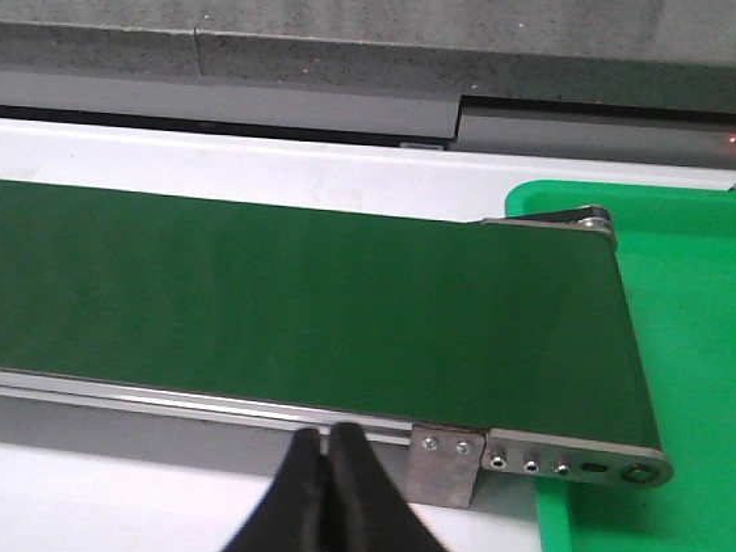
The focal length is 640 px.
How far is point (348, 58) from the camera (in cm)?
51.3
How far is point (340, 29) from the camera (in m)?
0.521
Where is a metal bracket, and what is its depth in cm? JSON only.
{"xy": [446, 467], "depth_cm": 30.9}
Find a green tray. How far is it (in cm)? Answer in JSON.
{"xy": [672, 523], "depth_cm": 32.9}
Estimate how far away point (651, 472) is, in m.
0.284
